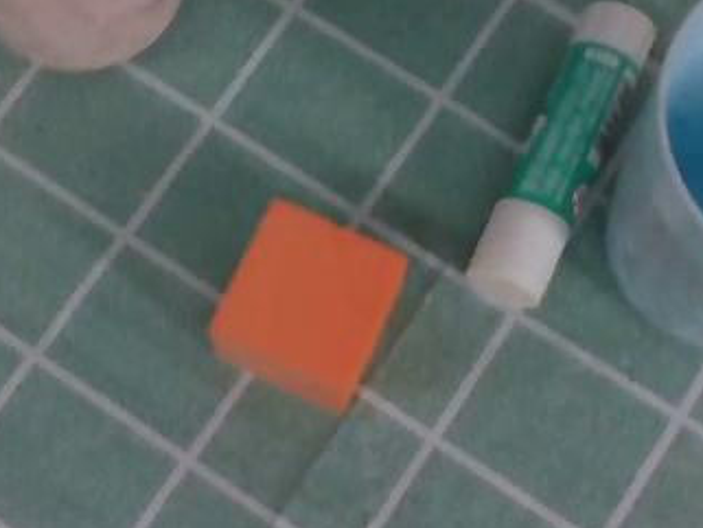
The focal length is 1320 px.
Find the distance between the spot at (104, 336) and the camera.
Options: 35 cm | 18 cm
35 cm
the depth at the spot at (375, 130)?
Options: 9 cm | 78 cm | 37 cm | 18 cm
37 cm
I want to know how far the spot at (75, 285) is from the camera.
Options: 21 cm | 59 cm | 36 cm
36 cm
